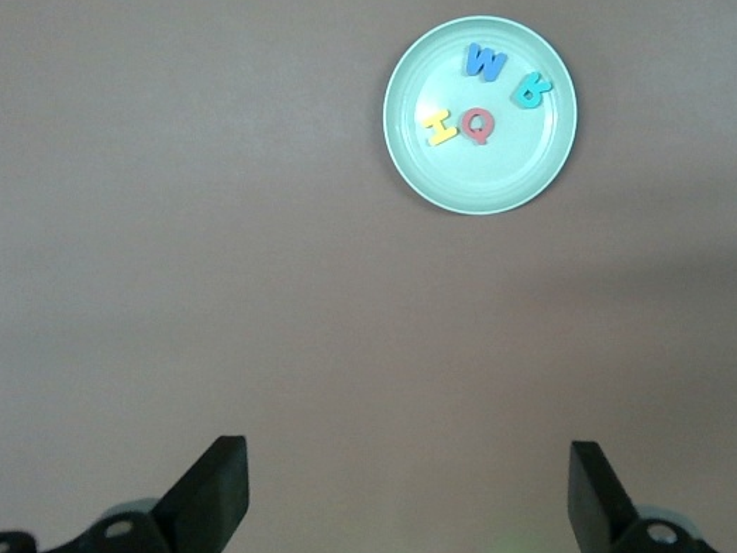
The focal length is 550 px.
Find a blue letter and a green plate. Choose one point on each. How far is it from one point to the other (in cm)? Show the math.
Blue letter: at (482, 58), depth ≈ 56.6 cm
Green plate: at (475, 177), depth ≈ 59.5 cm
Offset in the image plane ≈ 11.9 cm
Depth offset = 59.5 - 56.6 = 2.9 cm
Straight-line distance = √(offset in the image plane² + depth offset²) = √(11.9² + 2.9²) = 12.2 cm
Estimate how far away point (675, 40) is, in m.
0.56
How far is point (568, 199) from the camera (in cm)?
60.2
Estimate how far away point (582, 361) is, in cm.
64.0
